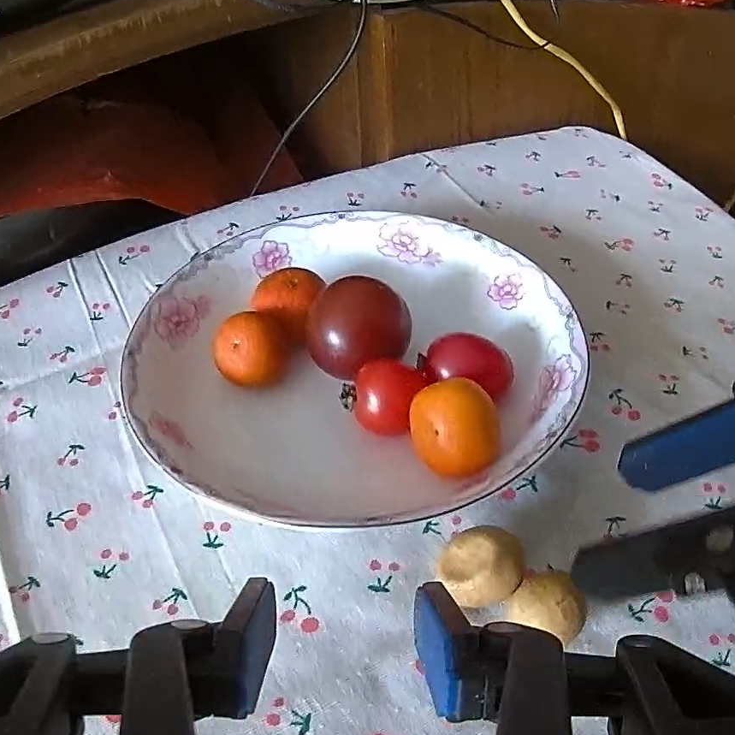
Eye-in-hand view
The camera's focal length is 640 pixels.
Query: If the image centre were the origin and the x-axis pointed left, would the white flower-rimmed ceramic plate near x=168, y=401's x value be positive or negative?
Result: positive
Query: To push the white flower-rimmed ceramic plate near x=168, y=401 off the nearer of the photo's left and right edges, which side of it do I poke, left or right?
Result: right
